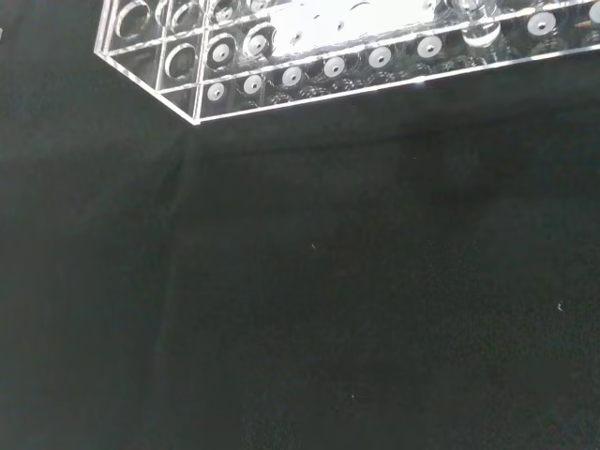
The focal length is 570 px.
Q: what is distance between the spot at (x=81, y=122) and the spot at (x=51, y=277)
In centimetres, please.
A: About 10.1 cm, straight-line.
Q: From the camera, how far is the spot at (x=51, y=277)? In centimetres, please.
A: The camera is 33.5 cm from the spot at (x=51, y=277).
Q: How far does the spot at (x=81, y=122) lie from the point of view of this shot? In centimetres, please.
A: 36.5 cm from the camera.
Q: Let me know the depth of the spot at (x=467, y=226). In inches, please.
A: 9.3 in from the camera.
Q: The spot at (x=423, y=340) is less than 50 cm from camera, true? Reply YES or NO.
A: YES
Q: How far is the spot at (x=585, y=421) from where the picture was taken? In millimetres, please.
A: About 197 mm.
